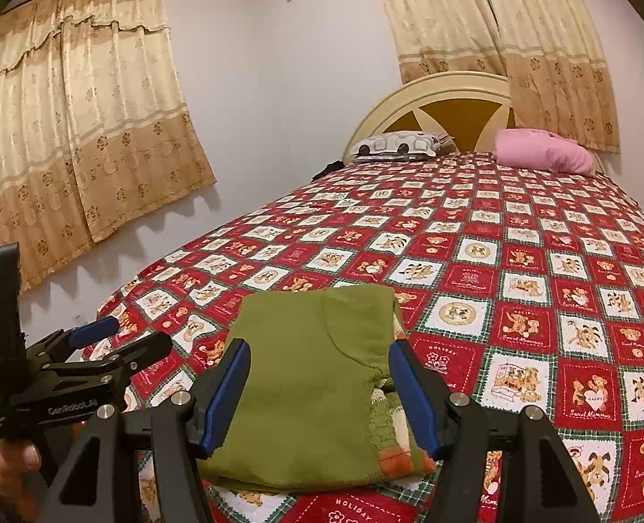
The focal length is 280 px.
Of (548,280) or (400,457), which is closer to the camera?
(400,457)

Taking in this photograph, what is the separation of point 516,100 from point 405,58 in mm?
766

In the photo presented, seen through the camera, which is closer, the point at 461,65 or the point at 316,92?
the point at 461,65

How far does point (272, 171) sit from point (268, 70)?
928 millimetres

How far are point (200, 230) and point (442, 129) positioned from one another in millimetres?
1735

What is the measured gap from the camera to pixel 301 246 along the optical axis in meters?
0.646

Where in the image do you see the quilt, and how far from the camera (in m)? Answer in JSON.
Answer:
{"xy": [537, 255], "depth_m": 0.393}

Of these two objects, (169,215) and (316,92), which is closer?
(169,215)

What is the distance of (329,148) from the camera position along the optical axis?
6.944 ft

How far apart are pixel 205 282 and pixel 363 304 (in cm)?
40.9

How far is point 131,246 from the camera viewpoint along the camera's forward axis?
1335mm

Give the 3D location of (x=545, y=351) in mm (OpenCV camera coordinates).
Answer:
(268, 105, 231)

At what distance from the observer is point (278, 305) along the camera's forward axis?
1.243 feet

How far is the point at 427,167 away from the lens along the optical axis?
1.183 metres

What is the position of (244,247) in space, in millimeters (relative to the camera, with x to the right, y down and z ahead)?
(-217, -39, 747)

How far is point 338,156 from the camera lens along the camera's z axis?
2.102 meters

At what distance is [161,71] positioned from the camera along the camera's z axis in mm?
1191

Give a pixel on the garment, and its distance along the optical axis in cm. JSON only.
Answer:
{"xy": [311, 388], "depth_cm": 23.7}

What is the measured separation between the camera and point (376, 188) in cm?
101.8
